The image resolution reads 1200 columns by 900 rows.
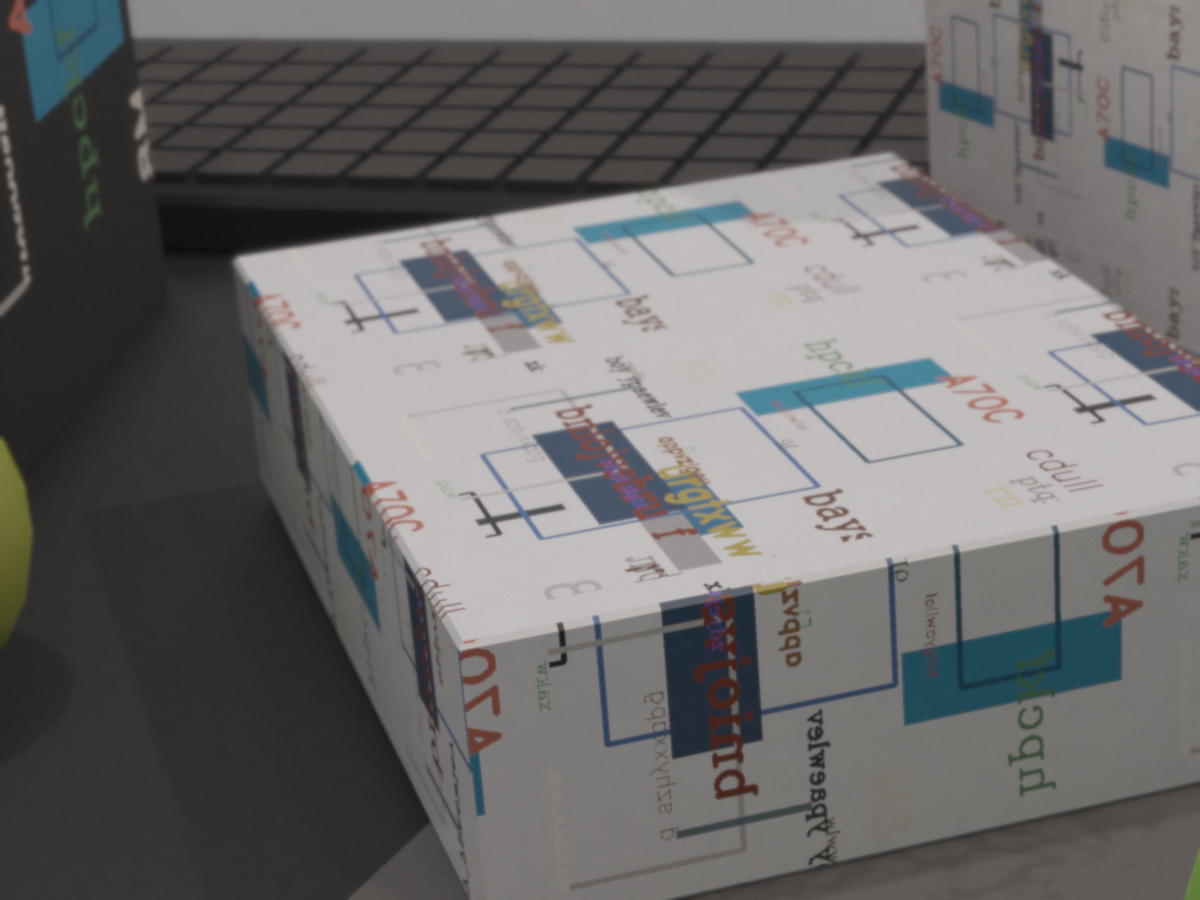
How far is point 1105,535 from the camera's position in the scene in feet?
1.23

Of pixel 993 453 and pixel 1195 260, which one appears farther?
pixel 1195 260

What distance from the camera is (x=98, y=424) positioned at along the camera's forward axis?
1.835 ft

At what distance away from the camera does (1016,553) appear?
0.37 meters

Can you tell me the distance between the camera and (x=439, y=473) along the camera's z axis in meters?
0.40

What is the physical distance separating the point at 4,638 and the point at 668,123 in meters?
0.27

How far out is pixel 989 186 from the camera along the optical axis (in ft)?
1.85

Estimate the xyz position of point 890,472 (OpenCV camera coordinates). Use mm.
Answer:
(40, 3, 392)

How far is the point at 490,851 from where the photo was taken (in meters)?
0.36

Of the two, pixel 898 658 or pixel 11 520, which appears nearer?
pixel 898 658

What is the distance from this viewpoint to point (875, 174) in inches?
20.44

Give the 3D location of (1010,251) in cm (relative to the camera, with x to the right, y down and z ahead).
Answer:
(6.8, -3.3, 47.4)

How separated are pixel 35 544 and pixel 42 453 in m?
0.04

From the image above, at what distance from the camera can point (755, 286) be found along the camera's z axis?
1.534 feet

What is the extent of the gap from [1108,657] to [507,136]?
0.31 meters

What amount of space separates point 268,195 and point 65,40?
0.09 meters

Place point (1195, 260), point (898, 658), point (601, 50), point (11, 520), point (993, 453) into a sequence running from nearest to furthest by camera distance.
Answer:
point (898, 658) → point (993, 453) → point (11, 520) → point (1195, 260) → point (601, 50)

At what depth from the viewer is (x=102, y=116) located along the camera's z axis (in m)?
0.59

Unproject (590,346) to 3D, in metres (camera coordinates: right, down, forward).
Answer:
(-0.001, -0.016, 0.447)

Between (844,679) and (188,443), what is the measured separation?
0.21m

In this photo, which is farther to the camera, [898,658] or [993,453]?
[993,453]

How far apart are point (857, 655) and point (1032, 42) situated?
0.674ft

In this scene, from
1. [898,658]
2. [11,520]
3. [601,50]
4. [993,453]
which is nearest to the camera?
[898,658]
